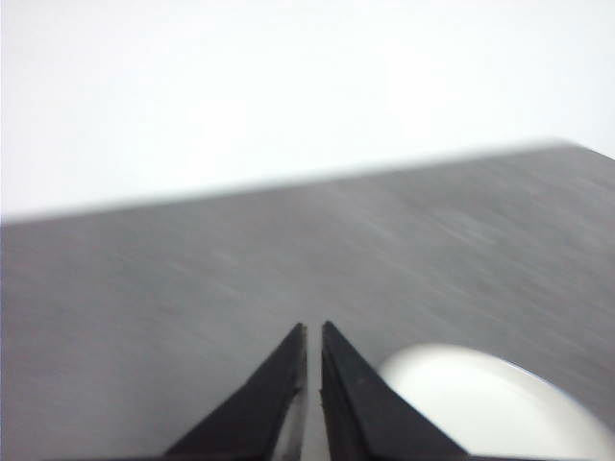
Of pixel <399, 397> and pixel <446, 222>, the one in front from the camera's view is pixel <399, 397>.
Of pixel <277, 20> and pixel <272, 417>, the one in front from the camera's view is pixel <272, 417>.
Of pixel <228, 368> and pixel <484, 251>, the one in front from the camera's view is pixel <228, 368>.
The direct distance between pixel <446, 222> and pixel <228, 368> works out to 44.4 cm.
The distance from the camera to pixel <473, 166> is 92.5 cm.
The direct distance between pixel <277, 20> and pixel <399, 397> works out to 72.0 cm.
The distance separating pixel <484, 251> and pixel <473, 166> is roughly 31.5 cm.
